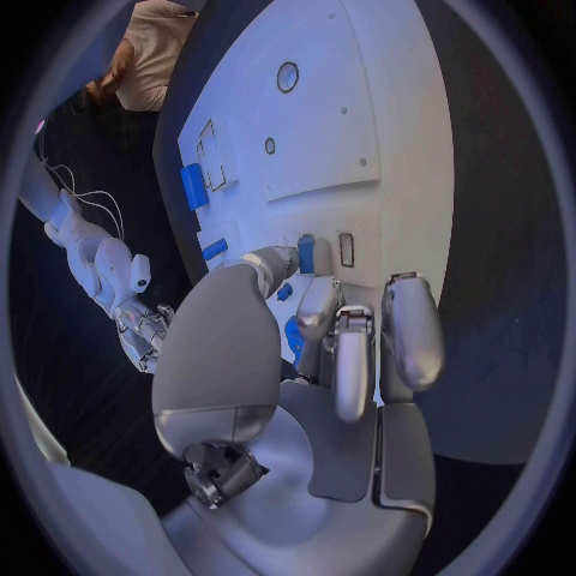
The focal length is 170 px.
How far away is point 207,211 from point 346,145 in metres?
0.236

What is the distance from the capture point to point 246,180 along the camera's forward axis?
0.551 feet

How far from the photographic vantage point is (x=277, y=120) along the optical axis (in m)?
0.113

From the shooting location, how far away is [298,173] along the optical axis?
124 millimetres

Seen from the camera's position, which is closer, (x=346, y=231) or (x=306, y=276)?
(x=346, y=231)

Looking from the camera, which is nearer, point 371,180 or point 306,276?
point 371,180

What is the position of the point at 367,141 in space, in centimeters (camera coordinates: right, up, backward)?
(5.2, 8.0, -8.6)

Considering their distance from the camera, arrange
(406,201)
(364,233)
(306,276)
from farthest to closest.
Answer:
(306,276) > (364,233) > (406,201)

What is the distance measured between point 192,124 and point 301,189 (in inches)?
8.41

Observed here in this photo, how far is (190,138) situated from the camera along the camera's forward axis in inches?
7.53

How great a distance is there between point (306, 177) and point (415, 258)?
0.328 feet

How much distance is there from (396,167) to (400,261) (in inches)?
2.22

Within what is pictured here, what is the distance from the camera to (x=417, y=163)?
0.077 m

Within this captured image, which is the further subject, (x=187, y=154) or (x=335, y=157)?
(x=187, y=154)

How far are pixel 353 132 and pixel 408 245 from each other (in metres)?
0.076

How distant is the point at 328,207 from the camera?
127 millimetres

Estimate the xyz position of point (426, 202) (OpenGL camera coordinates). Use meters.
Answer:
(0.092, 0.047, -0.083)

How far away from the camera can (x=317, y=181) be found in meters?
0.118

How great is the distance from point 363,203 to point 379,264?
1.62 inches

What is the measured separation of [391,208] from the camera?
0.100 m

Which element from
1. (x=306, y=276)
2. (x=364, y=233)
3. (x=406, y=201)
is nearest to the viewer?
(x=406, y=201)

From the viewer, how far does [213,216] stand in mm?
240

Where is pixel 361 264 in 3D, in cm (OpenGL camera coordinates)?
(5.9, 1.6, -12.9)
